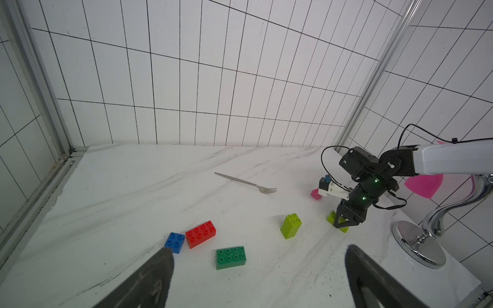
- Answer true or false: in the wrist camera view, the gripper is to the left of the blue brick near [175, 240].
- false
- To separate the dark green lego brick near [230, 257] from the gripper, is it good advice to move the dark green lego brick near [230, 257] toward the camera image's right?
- no
